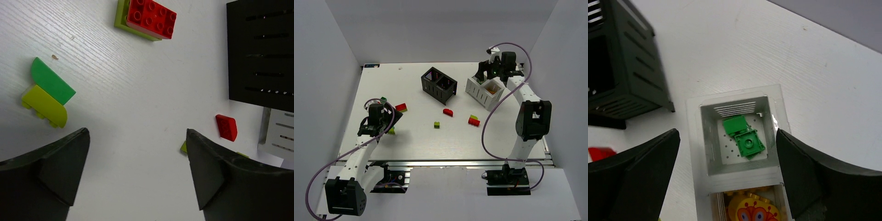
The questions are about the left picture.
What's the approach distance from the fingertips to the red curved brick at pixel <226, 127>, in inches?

approx. 5.3 in

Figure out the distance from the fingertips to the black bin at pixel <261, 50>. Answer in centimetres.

approx. 28.2 cm

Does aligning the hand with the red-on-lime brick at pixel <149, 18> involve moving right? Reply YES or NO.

YES

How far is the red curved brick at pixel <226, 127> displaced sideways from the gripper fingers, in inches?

right 7.1 in

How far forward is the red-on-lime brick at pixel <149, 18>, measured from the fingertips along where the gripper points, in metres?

approx. 0.128 m

